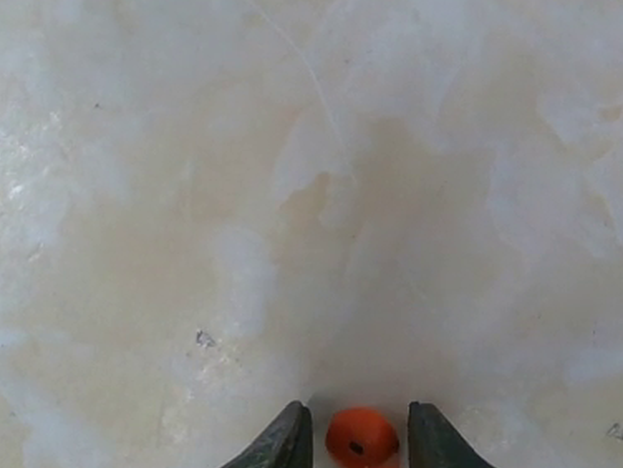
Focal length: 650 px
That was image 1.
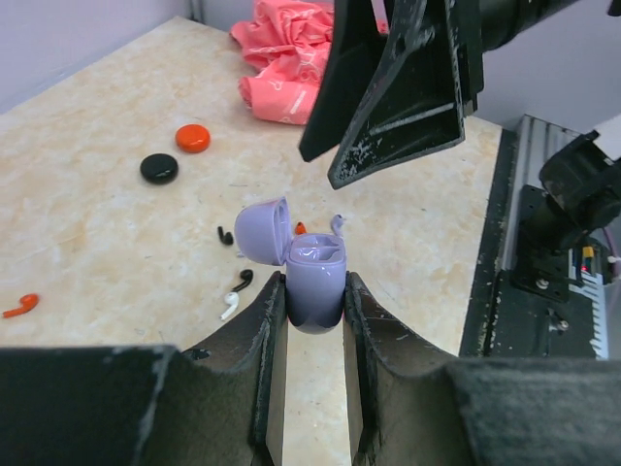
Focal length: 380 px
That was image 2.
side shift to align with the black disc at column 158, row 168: left by 21.1 cm
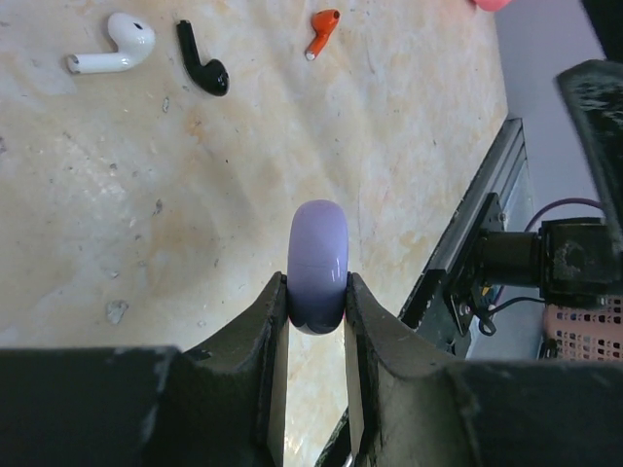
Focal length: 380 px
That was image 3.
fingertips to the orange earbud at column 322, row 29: 15.8 cm
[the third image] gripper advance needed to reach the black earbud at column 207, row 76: 7.5 cm
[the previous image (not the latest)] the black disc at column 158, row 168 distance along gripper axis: 30.3 cm
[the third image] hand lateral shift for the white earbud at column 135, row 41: left by 6.7 cm
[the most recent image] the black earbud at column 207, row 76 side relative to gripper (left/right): left
